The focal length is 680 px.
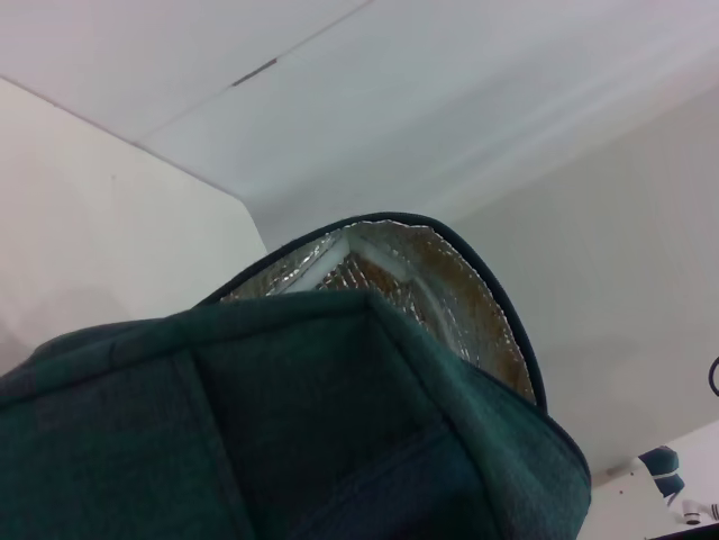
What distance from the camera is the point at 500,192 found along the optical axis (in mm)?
1375

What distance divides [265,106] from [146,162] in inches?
4.60

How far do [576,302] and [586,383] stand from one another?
164 mm

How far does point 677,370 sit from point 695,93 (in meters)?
0.53

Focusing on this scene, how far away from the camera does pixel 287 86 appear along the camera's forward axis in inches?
23.66

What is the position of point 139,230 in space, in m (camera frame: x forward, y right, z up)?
(0.529, -0.164, 0.033)

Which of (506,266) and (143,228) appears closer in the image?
(143,228)

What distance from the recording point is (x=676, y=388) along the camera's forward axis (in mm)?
1362

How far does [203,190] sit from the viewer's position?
0.71 metres

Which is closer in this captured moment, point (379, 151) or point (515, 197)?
point (379, 151)

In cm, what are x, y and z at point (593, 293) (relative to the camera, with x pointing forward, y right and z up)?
(137.5, 48.1, -4.0)

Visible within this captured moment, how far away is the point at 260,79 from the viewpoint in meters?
0.57

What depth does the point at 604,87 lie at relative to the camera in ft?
3.28

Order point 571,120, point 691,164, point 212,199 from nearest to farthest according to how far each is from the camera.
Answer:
point 212,199
point 571,120
point 691,164

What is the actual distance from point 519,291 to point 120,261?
3.433ft

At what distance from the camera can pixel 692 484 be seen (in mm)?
1532

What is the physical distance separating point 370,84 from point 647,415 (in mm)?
1020

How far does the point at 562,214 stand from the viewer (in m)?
1.38

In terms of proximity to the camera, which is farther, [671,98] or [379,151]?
[671,98]

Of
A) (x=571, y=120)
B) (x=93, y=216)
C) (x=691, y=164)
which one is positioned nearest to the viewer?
(x=93, y=216)

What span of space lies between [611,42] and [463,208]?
1.832 feet

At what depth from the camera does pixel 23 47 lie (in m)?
0.42

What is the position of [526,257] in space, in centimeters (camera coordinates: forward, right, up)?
(139.2, 35.3, 3.3)
